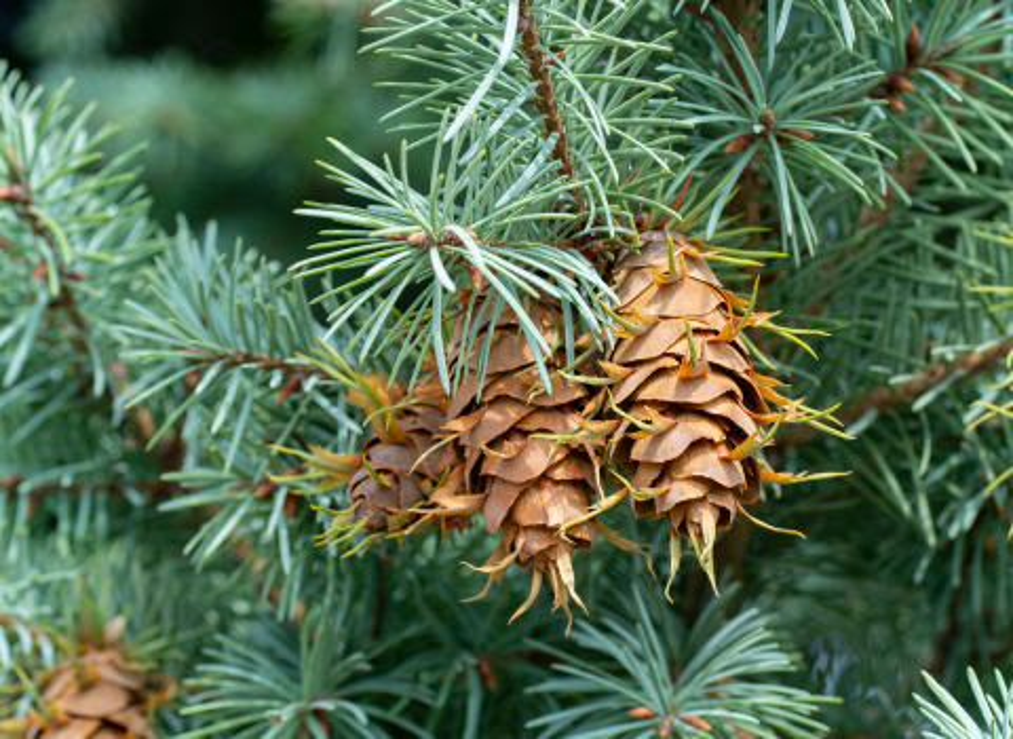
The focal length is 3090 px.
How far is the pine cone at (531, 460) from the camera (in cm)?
56.9
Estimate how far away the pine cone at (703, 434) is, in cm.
56.4
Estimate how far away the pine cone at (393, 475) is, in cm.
58.2
